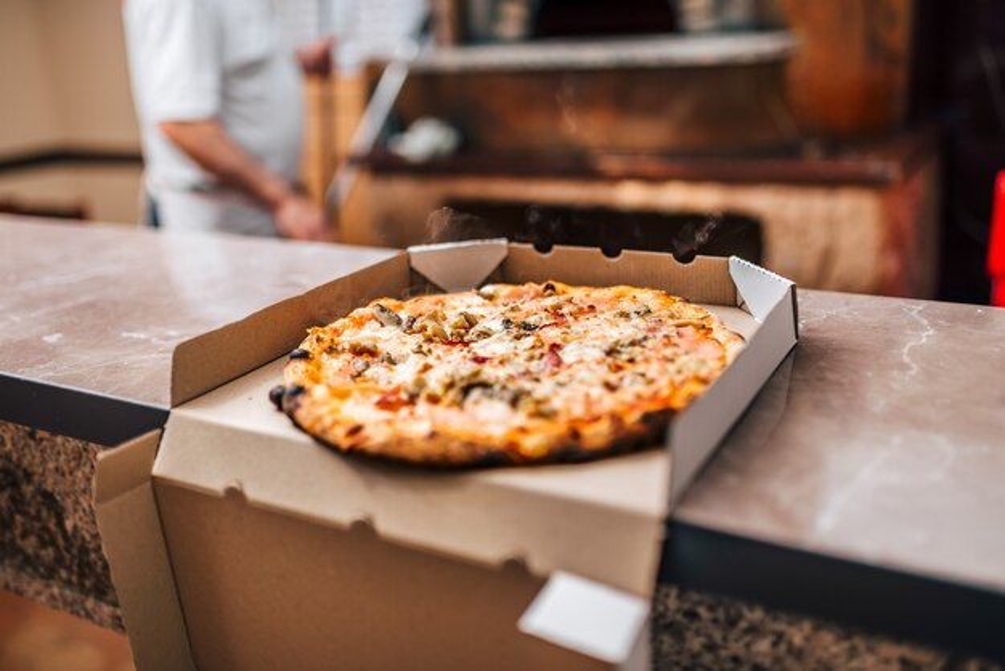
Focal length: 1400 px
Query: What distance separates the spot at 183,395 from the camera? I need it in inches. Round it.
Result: 35in
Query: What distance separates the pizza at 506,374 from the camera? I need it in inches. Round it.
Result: 35in
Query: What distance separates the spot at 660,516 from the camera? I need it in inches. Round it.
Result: 29in
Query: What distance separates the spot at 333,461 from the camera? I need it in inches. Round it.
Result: 32in
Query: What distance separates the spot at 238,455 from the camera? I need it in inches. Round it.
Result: 33in
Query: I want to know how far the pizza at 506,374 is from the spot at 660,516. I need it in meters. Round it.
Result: 0.19m
